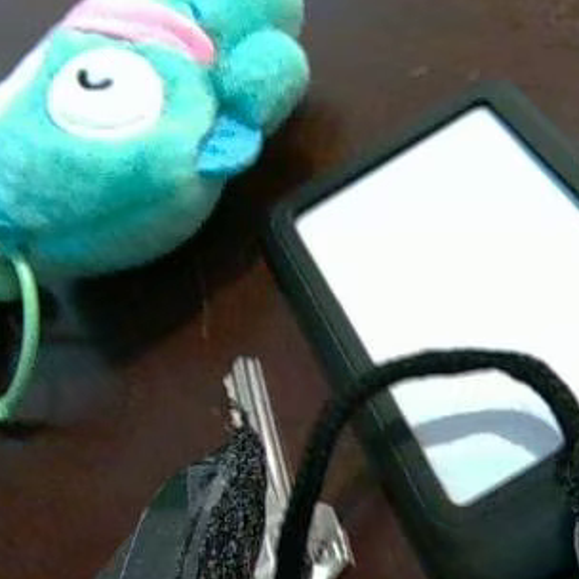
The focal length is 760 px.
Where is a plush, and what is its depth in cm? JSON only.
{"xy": [94, 160], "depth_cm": 15.2}
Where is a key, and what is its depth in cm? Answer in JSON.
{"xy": [330, 555], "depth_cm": 12.5}
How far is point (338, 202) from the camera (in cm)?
16.9
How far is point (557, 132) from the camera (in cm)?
16.2
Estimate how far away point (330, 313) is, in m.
0.152
